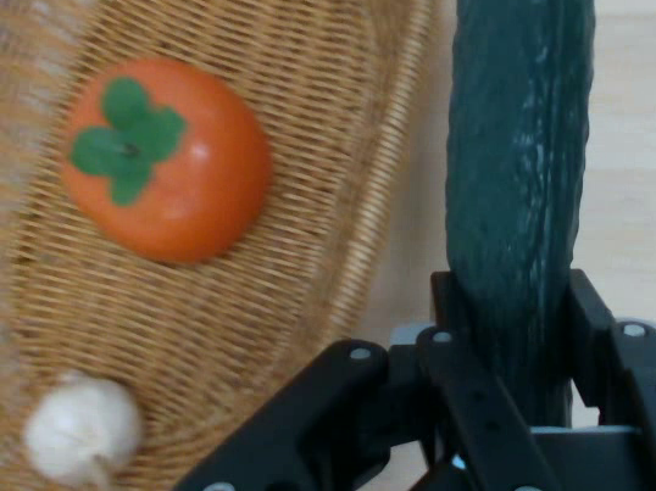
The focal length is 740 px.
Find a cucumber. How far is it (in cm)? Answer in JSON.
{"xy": [518, 145], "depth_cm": 16.6}
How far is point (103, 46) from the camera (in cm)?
37.8
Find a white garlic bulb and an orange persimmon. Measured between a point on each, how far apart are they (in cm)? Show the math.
White garlic bulb: pixel (79, 428), depth ≈ 31.6 cm
Orange persimmon: pixel (166, 156), depth ≈ 30.1 cm
Difference across the image ≈ 12.1 cm
Depth difference = 31.6 − 30.1 = 1.5 cm
Distance = √(difference across the image² + depth difference²) = √(12.1² + 1.5²) = 12.2 cm
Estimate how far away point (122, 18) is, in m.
0.377
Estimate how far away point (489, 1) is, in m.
0.166
